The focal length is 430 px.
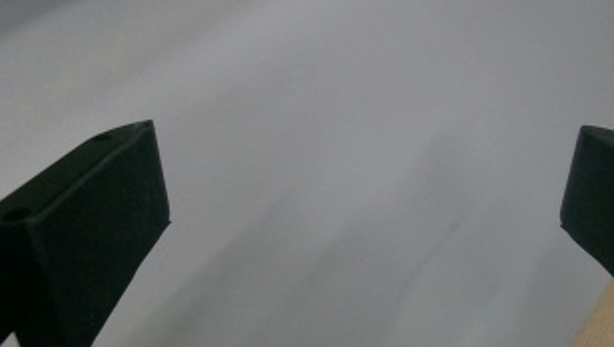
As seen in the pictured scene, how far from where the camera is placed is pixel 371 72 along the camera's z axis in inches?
6.47

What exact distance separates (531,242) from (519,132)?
0.042 m

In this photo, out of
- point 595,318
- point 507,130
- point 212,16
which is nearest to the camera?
point 595,318

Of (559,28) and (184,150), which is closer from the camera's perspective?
(184,150)

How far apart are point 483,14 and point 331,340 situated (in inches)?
5.78

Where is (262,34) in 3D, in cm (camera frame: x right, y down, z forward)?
(-1.8, -5.6, 17.2)

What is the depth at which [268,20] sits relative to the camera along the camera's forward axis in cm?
17.6

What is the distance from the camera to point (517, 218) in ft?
0.451

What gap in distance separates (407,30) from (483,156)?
6.3cm

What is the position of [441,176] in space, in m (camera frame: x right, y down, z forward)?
(0.046, 0.001, 0.144)

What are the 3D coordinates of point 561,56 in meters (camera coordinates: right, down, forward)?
(0.106, -0.048, 0.171)

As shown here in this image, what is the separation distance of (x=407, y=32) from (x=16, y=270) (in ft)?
0.508

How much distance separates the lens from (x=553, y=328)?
4.80 inches

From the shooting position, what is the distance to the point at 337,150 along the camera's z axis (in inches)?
5.83

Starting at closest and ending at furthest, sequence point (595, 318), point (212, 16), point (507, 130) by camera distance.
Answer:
point (595, 318) < point (507, 130) < point (212, 16)

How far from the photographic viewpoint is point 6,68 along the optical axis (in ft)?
0.531

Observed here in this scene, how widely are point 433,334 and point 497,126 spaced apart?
78 millimetres

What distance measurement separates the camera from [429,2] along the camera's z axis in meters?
0.183

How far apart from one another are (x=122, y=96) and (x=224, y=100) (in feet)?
0.118

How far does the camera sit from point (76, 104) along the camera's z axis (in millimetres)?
155

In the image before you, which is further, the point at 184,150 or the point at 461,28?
the point at 461,28

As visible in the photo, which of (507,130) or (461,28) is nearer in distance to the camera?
(507,130)

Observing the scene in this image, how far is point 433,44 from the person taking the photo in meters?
0.171
